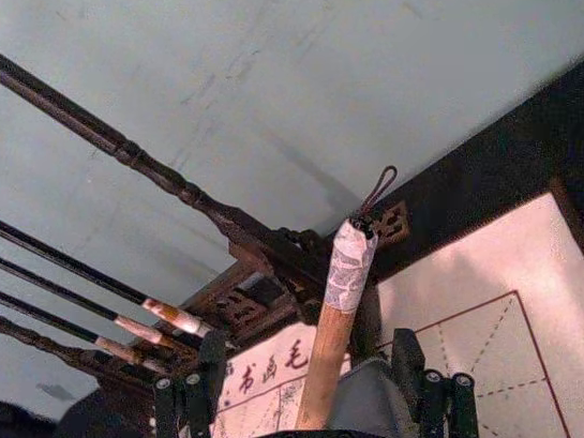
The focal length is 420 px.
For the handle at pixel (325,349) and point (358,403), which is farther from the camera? Point (358,403)
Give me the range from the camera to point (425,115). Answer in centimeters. ~33.2 centimeters
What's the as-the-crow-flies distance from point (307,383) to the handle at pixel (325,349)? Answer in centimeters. ~2.2 centimeters
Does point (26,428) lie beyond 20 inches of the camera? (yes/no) Yes
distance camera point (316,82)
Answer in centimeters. ~32.1 centimeters
